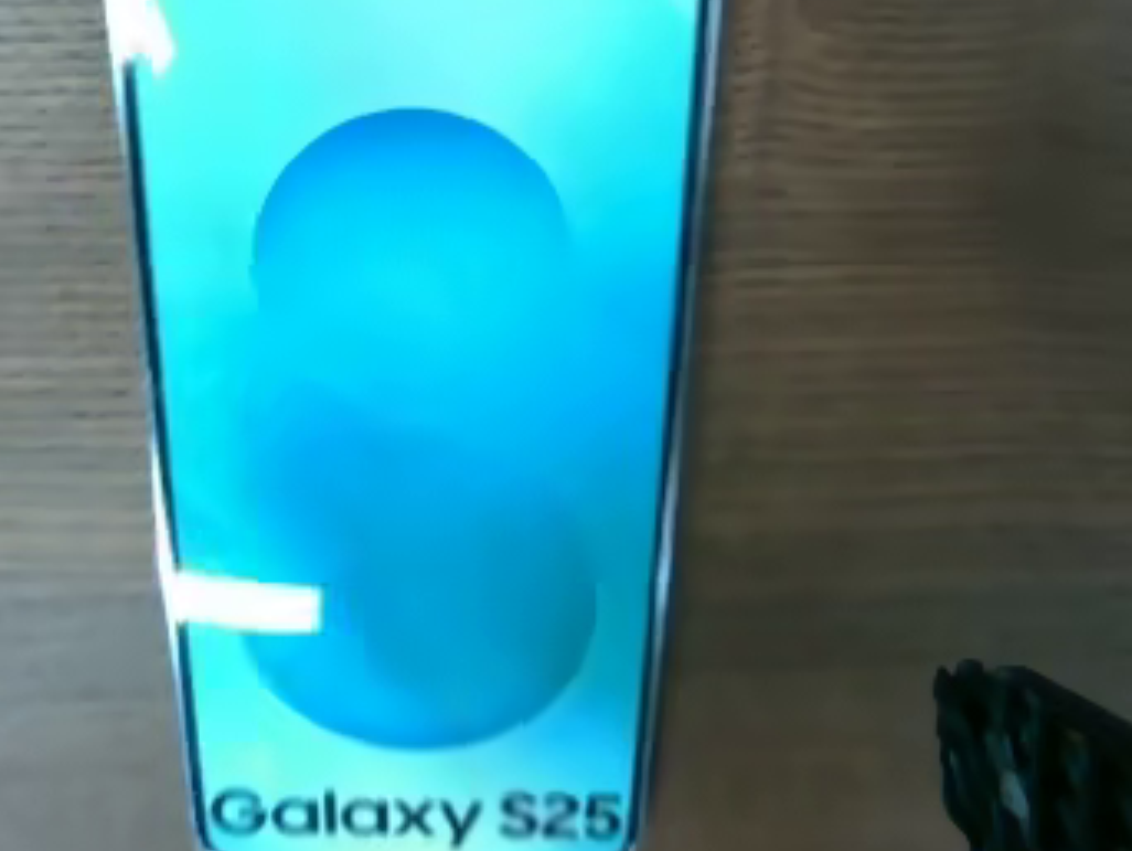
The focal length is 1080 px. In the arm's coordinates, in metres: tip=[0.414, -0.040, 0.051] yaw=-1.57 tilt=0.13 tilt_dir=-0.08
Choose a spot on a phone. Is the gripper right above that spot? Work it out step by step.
Phone: at (402, 365)
Where the gripper would land: (461, 466)
Gap right in the picture ≈ -0.008 m
Gap up in the picture ≈ 0.014 m
Picture right, in the arm's axes = (cos(yaw), sin(yaw)) = (cos(-1.57), sin(-1.57)) = (0.001, -1.000)
Picture up, in the arm's axes = (-sin(yaw), cos(yaw)) = (1.000, 0.001)
Move = gap right × picture right + gap up × picture up = -0.008 × (0.001, -1.000) + 0.014 × (1.000, 0.001) = (0.014, 0.008) m
Goal = tip + move = (0.414, -0.040) + (0.014, 0.008) = (0.428, -0.032) m
Distance to move = √(0.014² + 0.008²) = 0.016 m
Lined up (within 0.02 m)? 0.016 < 0.02, so yes
